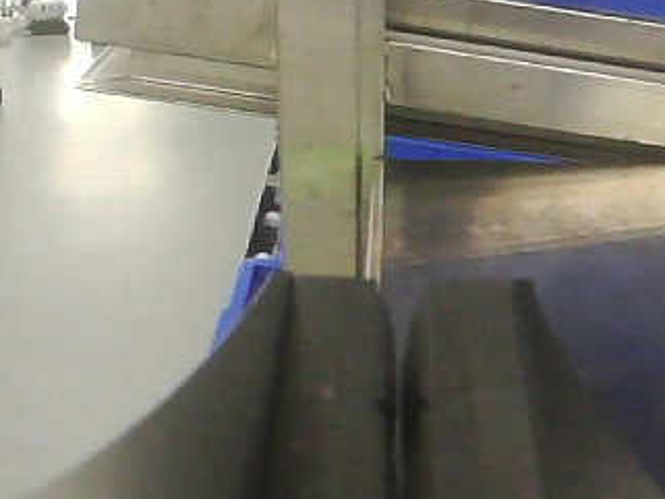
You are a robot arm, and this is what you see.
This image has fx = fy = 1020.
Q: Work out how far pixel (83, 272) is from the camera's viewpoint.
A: I'd estimate 197.0 centimetres.
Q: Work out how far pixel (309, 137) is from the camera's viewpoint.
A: I'd estimate 59.6 centimetres.
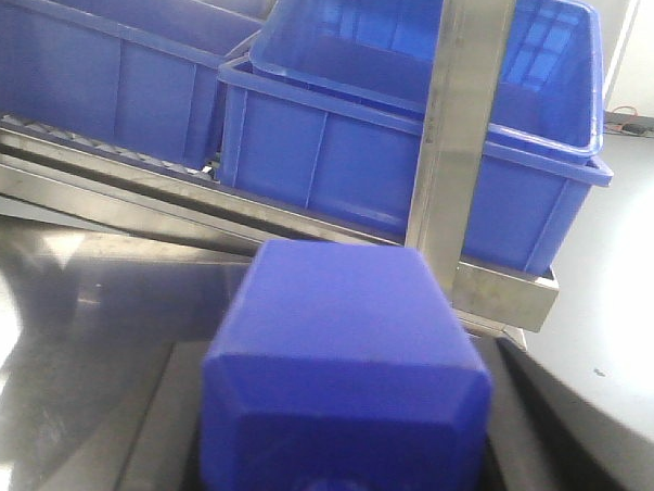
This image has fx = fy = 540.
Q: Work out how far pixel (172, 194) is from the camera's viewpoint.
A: I'd estimate 69.4 centimetres.
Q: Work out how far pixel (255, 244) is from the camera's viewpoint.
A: I'd estimate 67.0 centimetres.
